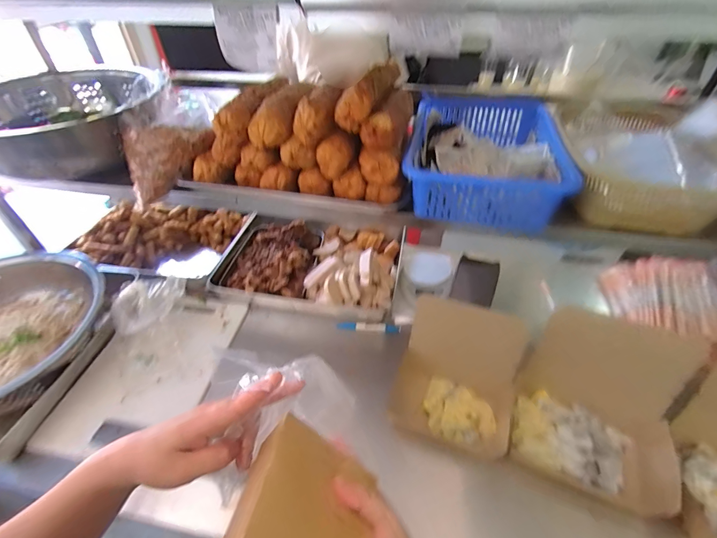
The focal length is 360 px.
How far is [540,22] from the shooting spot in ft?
1.19

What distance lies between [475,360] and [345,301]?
27.7cm

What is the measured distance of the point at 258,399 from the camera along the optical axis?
297 millimetres

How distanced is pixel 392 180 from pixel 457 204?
99 millimetres

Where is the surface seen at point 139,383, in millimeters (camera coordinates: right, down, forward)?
(-403, 210, 655)

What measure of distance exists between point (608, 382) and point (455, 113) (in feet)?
1.78

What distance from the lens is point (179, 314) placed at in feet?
2.53

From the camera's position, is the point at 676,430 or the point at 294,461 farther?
the point at 676,430

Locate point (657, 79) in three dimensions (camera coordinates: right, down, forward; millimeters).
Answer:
(1191, -756, 1417)

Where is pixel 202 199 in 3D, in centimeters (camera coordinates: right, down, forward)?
(-26.5, -11.8, 60.5)

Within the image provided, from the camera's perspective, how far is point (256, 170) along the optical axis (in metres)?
0.56

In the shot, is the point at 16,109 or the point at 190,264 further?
the point at 190,264

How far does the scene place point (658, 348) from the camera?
53.4 cm

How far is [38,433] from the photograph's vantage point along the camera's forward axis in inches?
22.88

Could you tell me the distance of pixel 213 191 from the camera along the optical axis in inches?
22.49

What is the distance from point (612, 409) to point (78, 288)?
3.494ft

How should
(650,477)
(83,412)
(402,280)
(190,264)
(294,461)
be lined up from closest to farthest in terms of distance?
(294,461) → (650,477) → (83,412) → (402,280) → (190,264)

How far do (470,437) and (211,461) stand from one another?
17.01 inches

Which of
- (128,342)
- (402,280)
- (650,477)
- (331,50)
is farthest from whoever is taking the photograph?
(331,50)

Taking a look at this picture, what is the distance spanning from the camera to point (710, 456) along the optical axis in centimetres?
53.4

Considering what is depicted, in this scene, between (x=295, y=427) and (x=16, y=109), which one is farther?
(x=16, y=109)

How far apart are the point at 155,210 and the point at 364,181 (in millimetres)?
682

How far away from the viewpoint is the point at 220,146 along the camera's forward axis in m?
0.56
